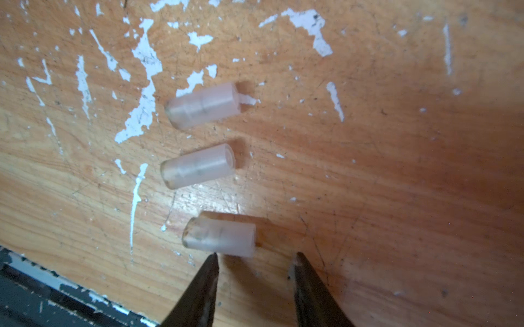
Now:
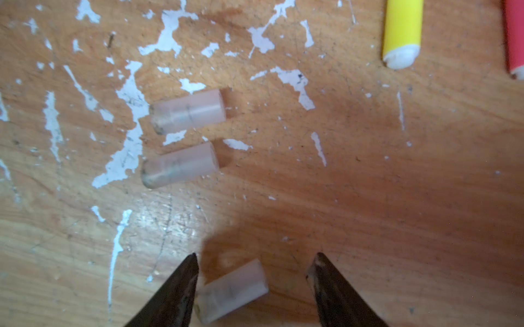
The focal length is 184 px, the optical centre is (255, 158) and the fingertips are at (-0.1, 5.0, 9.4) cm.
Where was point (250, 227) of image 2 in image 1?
[256, 185]
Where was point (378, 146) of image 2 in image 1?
[413, 96]
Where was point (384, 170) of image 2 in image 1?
[419, 125]
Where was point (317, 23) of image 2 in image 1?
out of view
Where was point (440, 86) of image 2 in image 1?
[511, 12]
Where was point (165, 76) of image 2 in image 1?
[174, 31]
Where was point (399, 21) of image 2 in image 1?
out of view
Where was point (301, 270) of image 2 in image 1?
[310, 233]
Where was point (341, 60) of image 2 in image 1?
out of view
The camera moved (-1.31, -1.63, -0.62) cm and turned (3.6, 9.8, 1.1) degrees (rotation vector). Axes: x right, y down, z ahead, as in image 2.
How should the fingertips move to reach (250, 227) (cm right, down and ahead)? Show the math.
Same point in image 1: (256, 185)
Lens distortion: small, but non-square pixels can throw off triangulation
Depth ~ 10.4 cm
Right of the camera ~ -0.3 cm
Down from the camera ~ 3.7 cm
Offset = (right, down, depth) - fingertips = (-0.3, 3.7, 10.4) - (-0.1, 5.0, 9.4) = (-0.2, -1.3, 1.0) cm
Would the fingertips close on that exact spot? maybe
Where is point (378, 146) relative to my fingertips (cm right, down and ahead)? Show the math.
Same point in image 1: (413, 96)
Lens distortion: small
Corrected for the turn = (413, 96) rotated by (-3.6, -9.8, -1.1) degrees = (362, 113)
Parallax in y = 113 - 146 = -33 px
Pixels from centre = 113 - 158 = -45 px
Depth = (focal length * move down - pixels from centre * move ahead) / parallax = (184 * (-1.63) - (-45) * (-0.62)) / (-33) = (-299.92 - 27.9) / (-33) = -327.82 / (-33) = 9.9 cm
Right of the camera = (x - centre x) * depth / focal length = (378 - 255) * 9.9 / 184 = 6.6 cm
Down from the camera = (y - centre y) * depth / focal length = (146 - 158) * 9.9 / 184 = -0.6 cm
Offset = (right, down, depth) - fingertips = (6.6, -0.6, 9.9) - (-0.1, 5.0, 9.4) = (6.7, -5.6, 0.5) cm
Would the fingertips close on that exact spot? no
